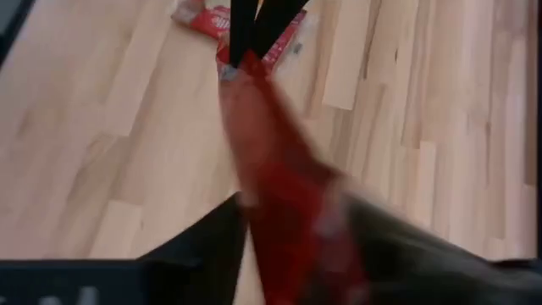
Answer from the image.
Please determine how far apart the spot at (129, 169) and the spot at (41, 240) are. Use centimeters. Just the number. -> 12.4
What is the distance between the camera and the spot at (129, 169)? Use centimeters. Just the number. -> 34.1
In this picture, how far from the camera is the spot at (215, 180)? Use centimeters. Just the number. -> 34.3
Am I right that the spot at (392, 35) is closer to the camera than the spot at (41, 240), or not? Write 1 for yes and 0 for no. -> 0
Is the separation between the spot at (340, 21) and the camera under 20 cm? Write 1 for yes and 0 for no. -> 0
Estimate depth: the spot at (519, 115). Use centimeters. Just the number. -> 38.0
